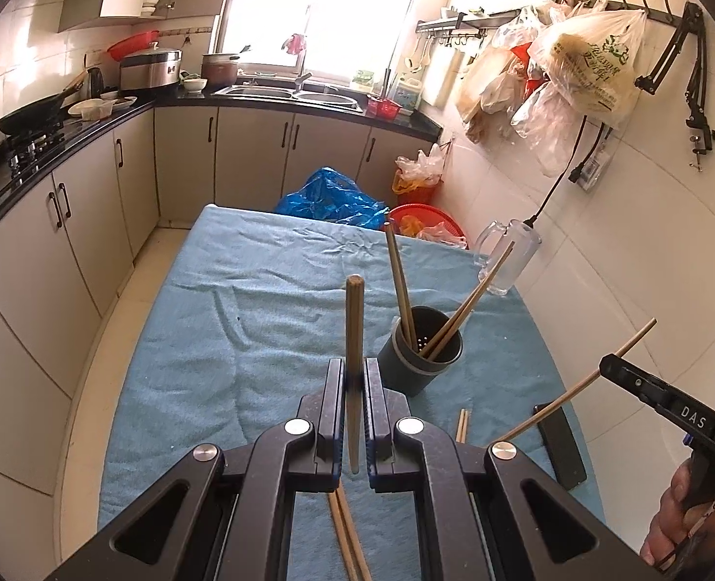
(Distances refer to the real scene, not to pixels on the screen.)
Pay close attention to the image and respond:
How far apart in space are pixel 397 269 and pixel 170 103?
1.443 meters

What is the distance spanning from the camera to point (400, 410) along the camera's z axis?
0.299ft

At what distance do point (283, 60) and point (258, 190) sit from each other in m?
0.921

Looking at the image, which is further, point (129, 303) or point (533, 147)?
point (129, 303)

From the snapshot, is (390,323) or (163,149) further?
(163,149)

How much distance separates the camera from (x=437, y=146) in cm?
114.0

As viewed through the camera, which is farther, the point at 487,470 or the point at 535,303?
the point at 535,303

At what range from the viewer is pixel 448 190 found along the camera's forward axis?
1.215 m

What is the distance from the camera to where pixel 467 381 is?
1.351 ft

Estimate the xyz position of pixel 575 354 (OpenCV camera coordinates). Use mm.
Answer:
(516, 150, 559)

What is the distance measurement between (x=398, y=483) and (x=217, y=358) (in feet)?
1.052

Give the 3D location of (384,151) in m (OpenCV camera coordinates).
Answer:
(0.132, -0.680, 1.354)

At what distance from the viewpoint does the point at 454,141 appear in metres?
1.171

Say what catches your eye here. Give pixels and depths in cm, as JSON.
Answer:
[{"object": "blue bag", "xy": [329, 201], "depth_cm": 91.4}, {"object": "single chopstick", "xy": [354, 325], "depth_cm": 11.0}, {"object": "dark round utensil holder", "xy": [419, 360], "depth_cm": 30.0}]

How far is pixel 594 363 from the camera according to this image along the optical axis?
1.640 ft

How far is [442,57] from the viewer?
3.865 feet

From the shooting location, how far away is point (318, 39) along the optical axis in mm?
1339

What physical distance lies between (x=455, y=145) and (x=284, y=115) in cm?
77.8
